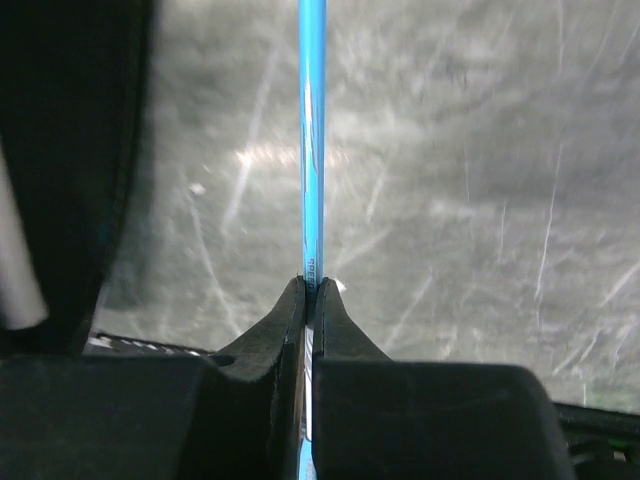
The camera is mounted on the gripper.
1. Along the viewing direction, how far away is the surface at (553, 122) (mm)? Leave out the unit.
183
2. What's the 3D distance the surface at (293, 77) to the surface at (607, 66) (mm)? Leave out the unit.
143
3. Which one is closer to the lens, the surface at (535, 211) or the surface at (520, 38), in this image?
surface at (520, 38)
